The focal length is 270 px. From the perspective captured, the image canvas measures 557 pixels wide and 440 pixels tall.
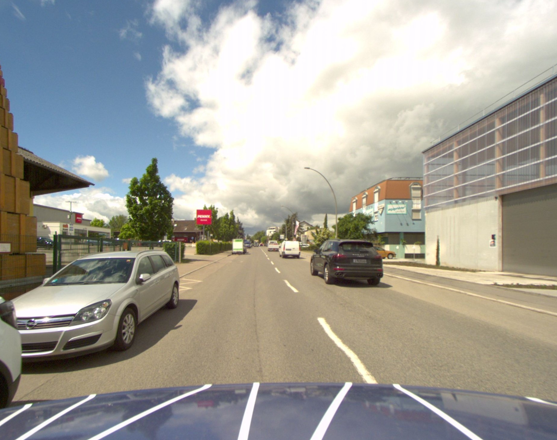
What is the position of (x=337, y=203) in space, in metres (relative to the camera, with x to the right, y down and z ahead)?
(6.21, -1.69, 30.59)

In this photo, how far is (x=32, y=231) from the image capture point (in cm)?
735

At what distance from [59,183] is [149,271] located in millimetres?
15747

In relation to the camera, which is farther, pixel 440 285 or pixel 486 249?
pixel 486 249

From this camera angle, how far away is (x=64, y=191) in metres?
16.2

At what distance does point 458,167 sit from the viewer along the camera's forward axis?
2771 cm

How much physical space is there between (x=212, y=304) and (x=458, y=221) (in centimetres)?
2712

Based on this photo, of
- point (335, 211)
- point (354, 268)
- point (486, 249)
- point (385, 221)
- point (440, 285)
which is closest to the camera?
point (354, 268)

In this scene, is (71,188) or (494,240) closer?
(71,188)

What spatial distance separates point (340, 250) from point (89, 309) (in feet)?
24.4

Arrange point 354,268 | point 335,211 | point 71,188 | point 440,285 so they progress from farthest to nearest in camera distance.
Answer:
point 335,211
point 71,188
point 440,285
point 354,268

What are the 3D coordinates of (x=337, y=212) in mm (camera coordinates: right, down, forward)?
(6259, -667, 30589)

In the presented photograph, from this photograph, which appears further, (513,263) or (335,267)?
(513,263)

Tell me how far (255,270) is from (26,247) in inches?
460

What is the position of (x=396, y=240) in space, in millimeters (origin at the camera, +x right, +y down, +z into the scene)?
(18222, 3458, 44587)

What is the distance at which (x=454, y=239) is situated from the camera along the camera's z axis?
2756cm

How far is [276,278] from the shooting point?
12378mm

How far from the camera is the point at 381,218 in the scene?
142ft

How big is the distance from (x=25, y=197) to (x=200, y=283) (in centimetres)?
680

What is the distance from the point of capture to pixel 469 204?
85.3ft

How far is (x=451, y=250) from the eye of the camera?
91.1 feet

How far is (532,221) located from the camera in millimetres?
20627

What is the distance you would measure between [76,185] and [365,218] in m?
37.1
